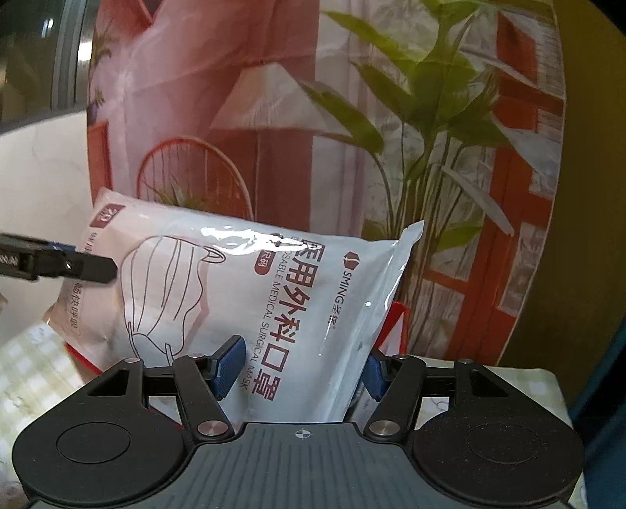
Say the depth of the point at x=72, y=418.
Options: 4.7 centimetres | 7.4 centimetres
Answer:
4.7 centimetres
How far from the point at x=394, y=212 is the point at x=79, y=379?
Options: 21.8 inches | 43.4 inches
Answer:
21.8 inches
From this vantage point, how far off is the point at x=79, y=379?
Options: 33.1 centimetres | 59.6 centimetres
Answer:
33.1 centimetres
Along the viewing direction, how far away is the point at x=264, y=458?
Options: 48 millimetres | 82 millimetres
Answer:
48 millimetres
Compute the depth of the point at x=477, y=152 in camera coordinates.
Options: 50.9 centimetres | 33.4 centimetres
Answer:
33.4 centimetres
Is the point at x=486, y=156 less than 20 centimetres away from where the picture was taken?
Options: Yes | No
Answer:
No
